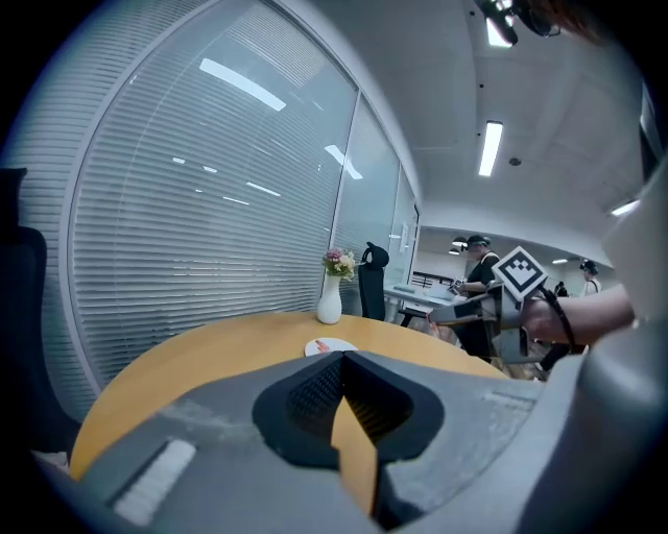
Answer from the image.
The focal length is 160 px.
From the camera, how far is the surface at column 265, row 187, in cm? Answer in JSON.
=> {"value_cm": 55.9}
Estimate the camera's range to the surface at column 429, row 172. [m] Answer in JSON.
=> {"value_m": 3.101}
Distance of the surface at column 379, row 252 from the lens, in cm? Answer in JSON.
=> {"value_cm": 108.3}
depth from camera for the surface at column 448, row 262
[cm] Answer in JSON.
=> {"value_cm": 393.0}
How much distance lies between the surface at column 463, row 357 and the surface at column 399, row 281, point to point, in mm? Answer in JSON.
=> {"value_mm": 2123}
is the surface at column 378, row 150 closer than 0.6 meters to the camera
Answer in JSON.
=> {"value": false}
